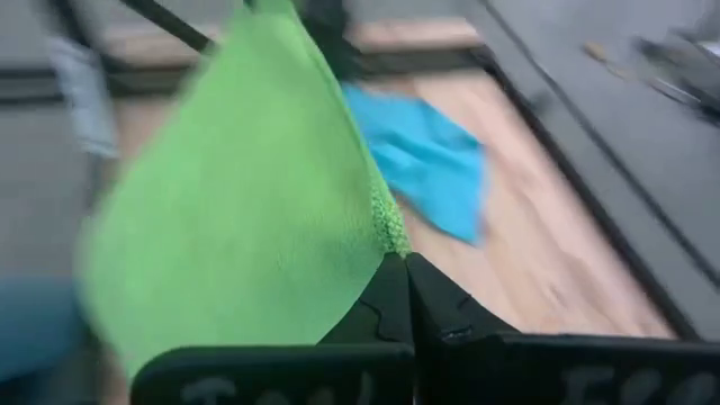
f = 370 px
<question>Is it the point at (646, 44) or the point at (17, 185) that's farther from the camera?</question>
<answer>the point at (646, 44)</answer>
<question>What's the z-distance of the point at (212, 116) from the camera?</question>
<answer>174 mm</answer>
<question>From the camera's viewpoint, is the point at (271, 273) closer in than the point at (696, 365)? (yes/no)</question>
<answer>no</answer>
<question>In terms of distance from the camera, does the point at (394, 257) exceed the point at (71, 38)? (yes/no)</question>
<answer>no</answer>
<question>Taking depth into account, what's the distance between the point at (394, 257) and the point at (696, 365)?</question>
<answer>71 mm</answer>
<question>How far is the point at (17, 185) away from the point at (212, 116)?</question>
<answer>505 mm</answer>
